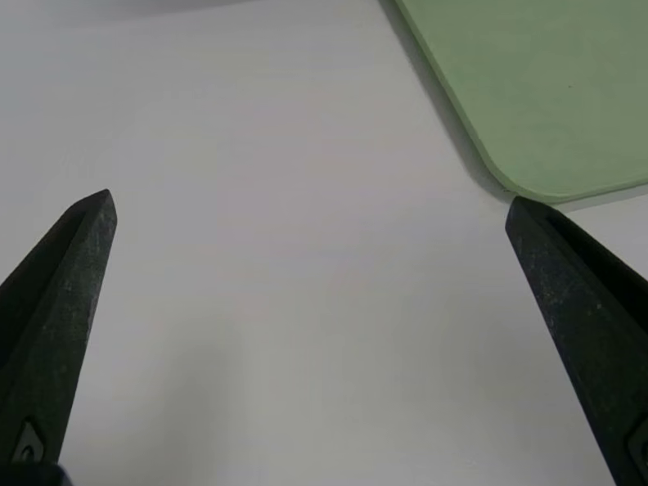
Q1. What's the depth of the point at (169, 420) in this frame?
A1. 9.5 inches

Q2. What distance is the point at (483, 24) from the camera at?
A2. 15.3 inches

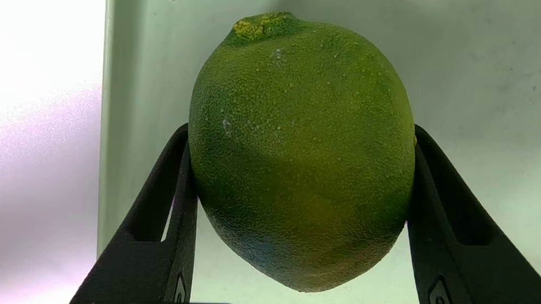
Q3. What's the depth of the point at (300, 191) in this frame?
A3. 3.4 inches

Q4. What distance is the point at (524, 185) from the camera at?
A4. 6.0 inches

